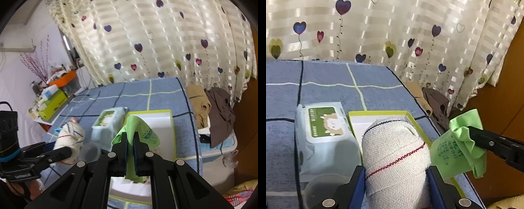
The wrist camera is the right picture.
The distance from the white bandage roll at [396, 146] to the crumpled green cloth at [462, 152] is 5 inches.
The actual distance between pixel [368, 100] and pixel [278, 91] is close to 10 inches.
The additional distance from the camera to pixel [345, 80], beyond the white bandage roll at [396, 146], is 16 inches.
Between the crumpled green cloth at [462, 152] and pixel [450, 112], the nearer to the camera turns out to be the crumpled green cloth at [462, 152].
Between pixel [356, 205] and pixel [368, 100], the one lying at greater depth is pixel [368, 100].
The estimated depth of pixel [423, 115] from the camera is 18 inches.
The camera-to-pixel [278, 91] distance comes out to 14 inches.
